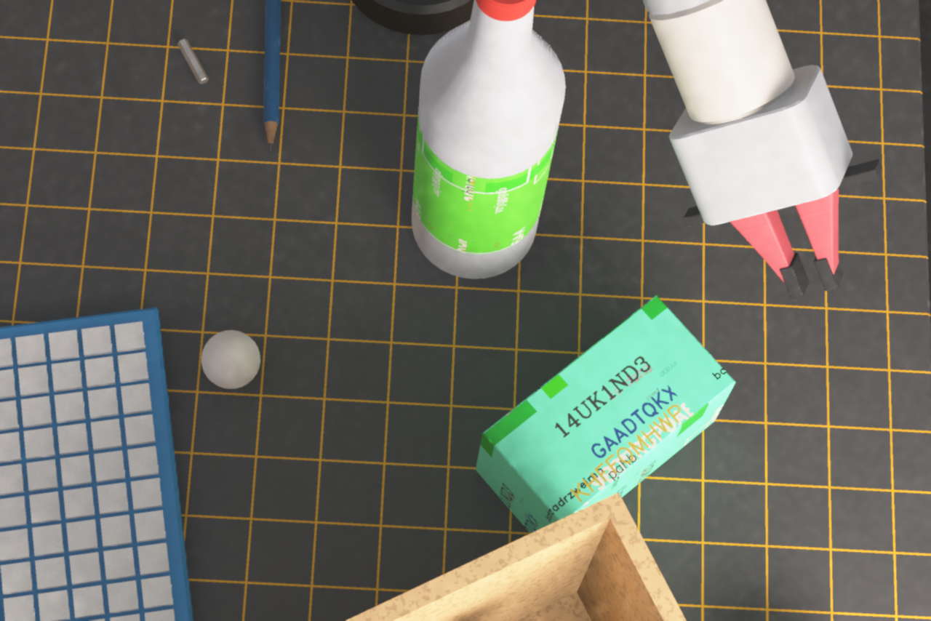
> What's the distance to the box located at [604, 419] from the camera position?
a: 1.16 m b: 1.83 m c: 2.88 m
a
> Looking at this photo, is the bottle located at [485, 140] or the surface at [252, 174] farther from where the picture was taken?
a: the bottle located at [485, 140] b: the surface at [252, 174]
b
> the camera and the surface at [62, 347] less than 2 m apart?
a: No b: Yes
b
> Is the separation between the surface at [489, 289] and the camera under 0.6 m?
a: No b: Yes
a
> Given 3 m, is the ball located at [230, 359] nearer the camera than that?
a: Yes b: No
a
